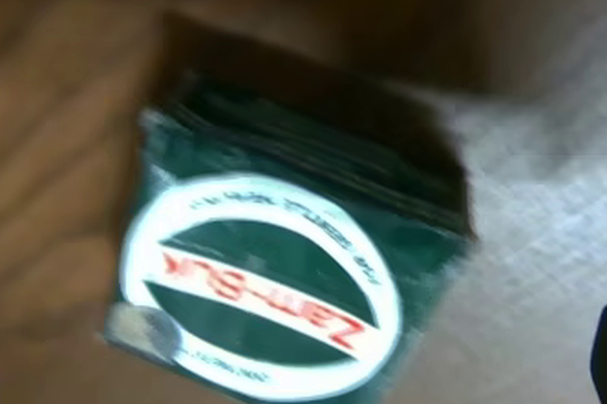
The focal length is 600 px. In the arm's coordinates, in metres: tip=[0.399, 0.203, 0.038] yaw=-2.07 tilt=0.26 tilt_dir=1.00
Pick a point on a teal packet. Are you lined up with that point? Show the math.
Teal packet: pixel (298, 236)
Where the gripper would land: (305, 292)
Offset right in the picture ≈ -0.001 m
Offset up in the picture ≈ 0.013 m
Picture right, in the arm's axes = (cos(yaw), sin(yaw)) = (cos(-2.07), sin(-2.07)) = (-0.479, -0.878)
Picture up, in the arm's axes = (-sin(yaw), cos(yaw)) = (0.878, -0.479)
Move = offset right × picture right + offset up × picture up = -0.001 × (-0.479, -0.878) + 0.013 × (0.878, -0.479) = (0.012, -0.005) m
Target = tip + move = (0.399, 0.203) + (0.012, -0.005) = (0.411, 0.198) m
Distance to move = √(0.012² + (-0.005)²) = 0.013 m
Lined up (within 0.02 m)? 0.013 < 0.02, so yes
